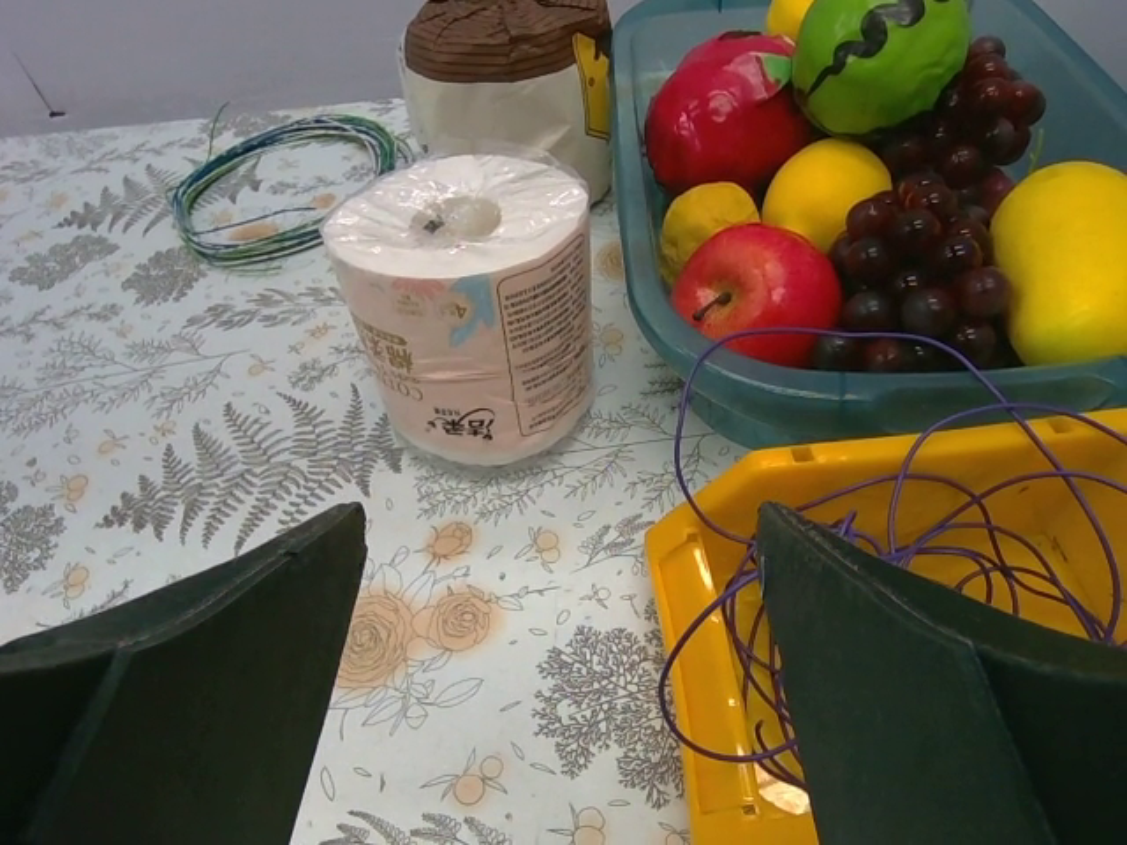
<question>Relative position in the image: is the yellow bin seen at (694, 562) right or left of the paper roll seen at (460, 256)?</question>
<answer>right</answer>
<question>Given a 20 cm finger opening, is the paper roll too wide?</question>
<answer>Nope.</answer>
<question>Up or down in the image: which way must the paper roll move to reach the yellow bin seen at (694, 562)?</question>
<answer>down</answer>
